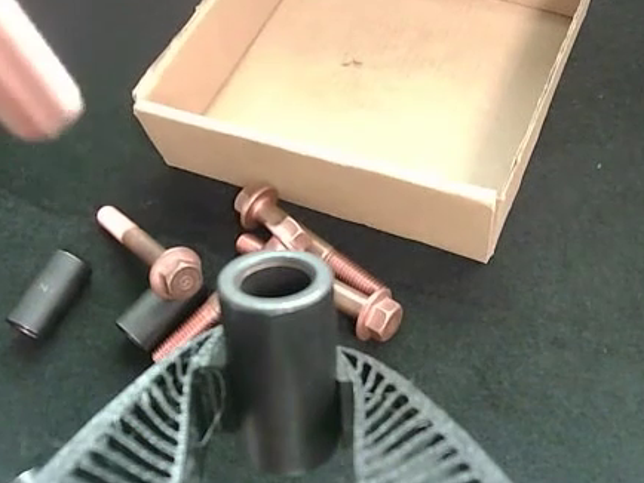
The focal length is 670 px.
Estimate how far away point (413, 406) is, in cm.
10.8
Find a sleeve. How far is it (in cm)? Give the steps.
Location: (281, 408)
Edge pixels: (274, 250), (284, 475)
Size in pixels = sqrt((284 - 274)^2 + (475 - 250)^2) = 225 px
True size ≈ 4.2 cm
Depth = focal length * true size / size in pixels = 670 * 4.2 / 225 = 12.5 cm
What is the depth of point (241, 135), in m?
0.27
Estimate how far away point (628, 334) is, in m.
0.24
